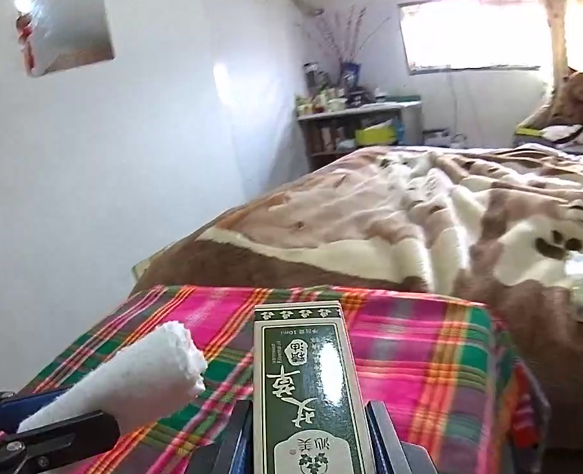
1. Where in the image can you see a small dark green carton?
column 307, row 410
